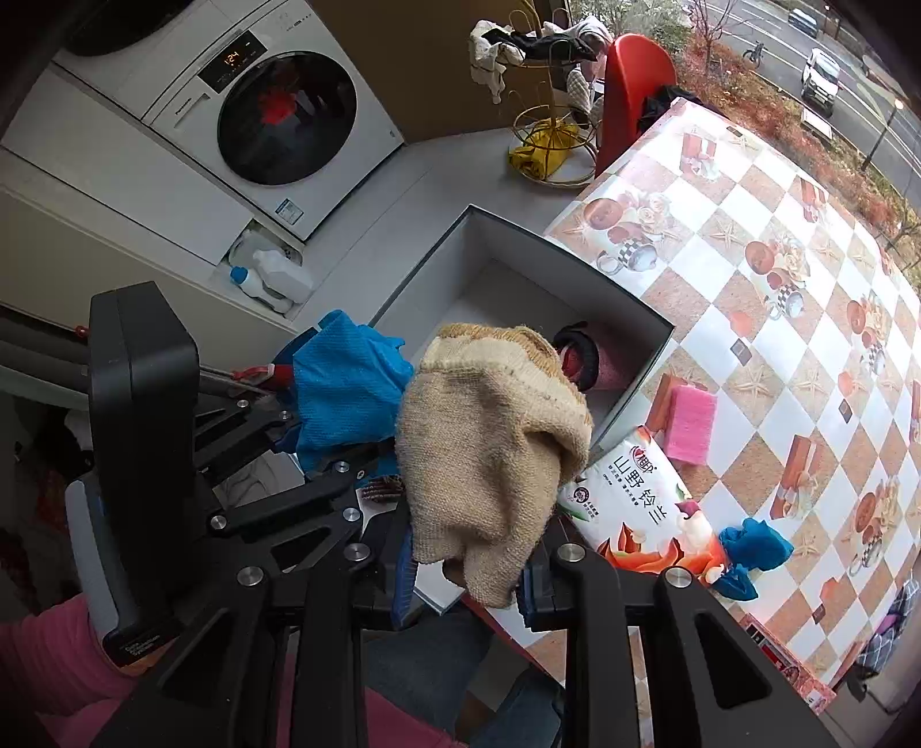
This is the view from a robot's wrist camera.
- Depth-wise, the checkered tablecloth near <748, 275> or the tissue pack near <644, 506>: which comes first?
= tissue pack
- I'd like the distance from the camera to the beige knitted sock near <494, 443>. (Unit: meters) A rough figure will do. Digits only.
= 0.09
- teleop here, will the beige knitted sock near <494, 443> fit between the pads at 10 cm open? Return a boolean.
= true
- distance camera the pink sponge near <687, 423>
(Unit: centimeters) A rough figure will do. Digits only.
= 28
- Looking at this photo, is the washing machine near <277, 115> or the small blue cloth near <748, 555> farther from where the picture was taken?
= washing machine
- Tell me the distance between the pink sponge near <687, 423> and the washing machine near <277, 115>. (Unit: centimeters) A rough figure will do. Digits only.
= 127
